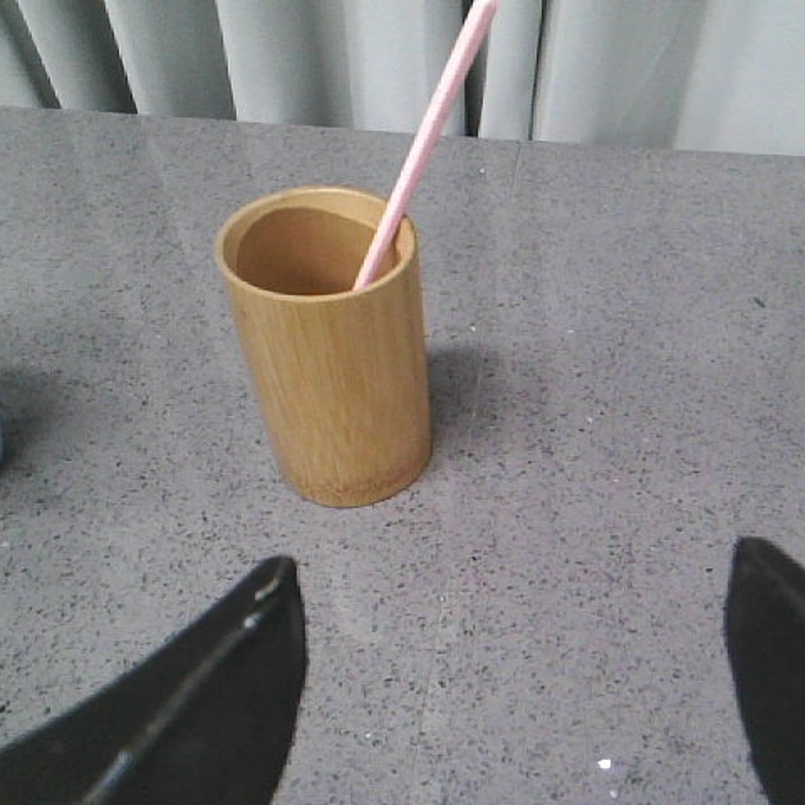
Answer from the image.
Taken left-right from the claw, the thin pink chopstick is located 4.1 centimeters to the left.
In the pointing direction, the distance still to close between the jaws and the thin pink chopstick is 24.4 centimeters.
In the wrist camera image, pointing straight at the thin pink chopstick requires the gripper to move up.
